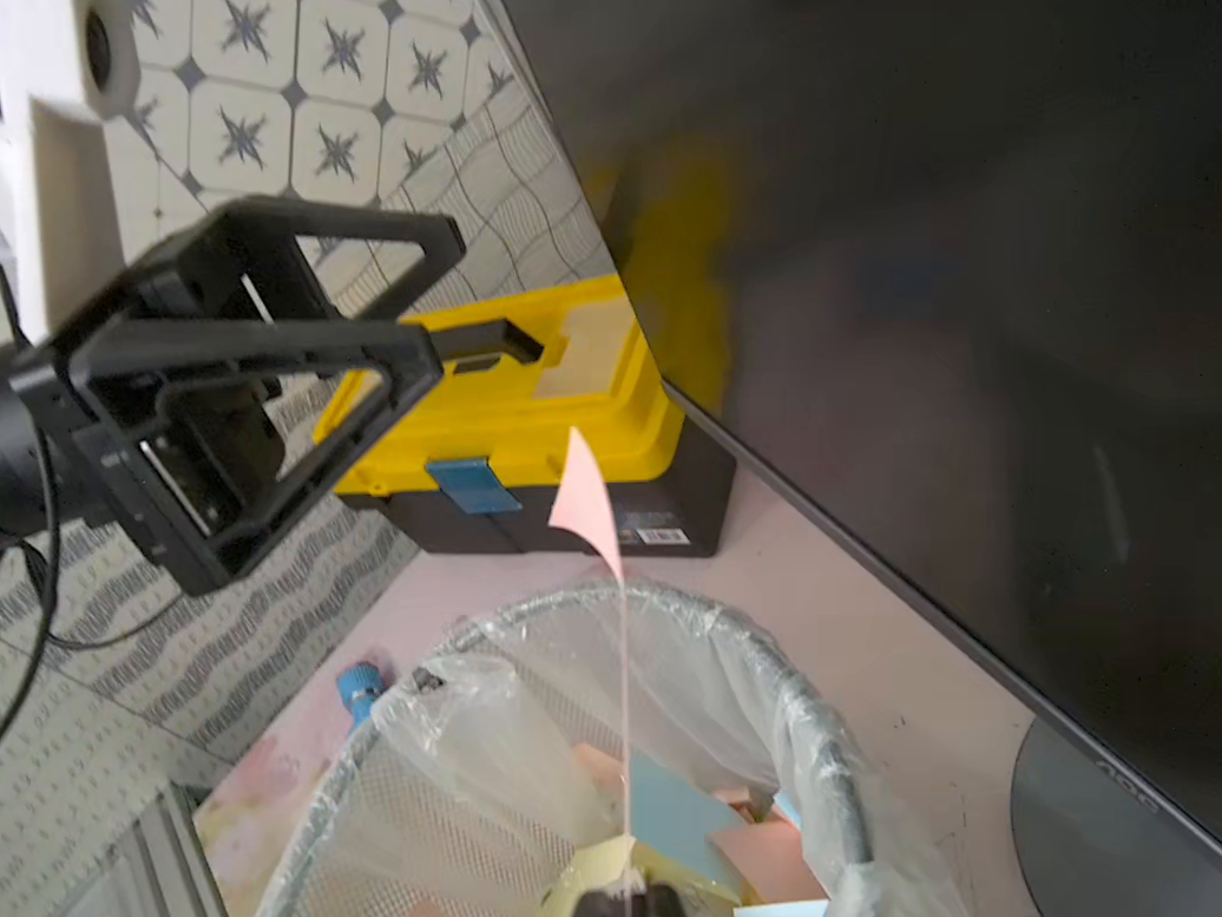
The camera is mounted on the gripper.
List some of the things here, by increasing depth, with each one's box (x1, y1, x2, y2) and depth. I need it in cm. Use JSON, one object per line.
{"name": "blue sticky note", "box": [629, 752, 744, 896], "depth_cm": 38.3}
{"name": "pink sticky note", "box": [709, 819, 827, 904], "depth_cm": 38.6}
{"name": "yellow toolbox", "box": [315, 276, 734, 557], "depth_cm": 61.8}
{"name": "small blue object", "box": [427, 458, 523, 515], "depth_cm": 64.5}
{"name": "small blue object", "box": [336, 662, 387, 728], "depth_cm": 71.2}

